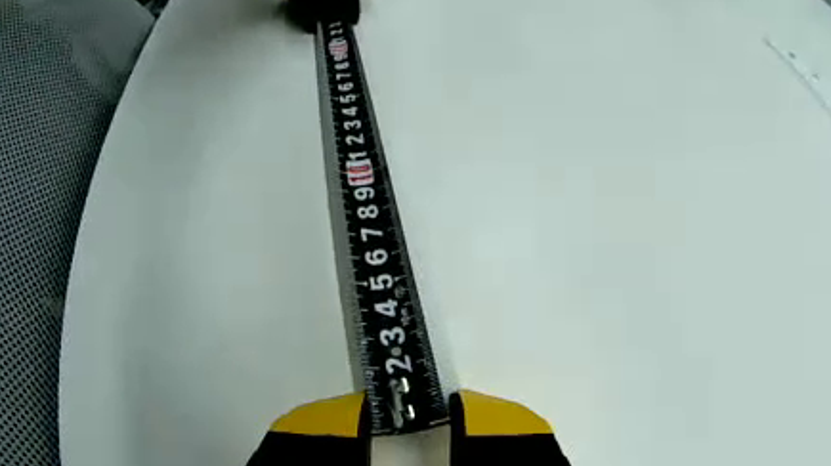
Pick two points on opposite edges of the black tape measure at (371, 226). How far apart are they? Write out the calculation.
Real span ≈ 2.6 cm
Opposite edges: (335, 235), (398, 220)
Span in pixels = √((398 - 335)² + (235 - 220)²) = 65 px
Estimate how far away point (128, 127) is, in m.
0.216
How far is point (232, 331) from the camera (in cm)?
14.2
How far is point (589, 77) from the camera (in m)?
0.219
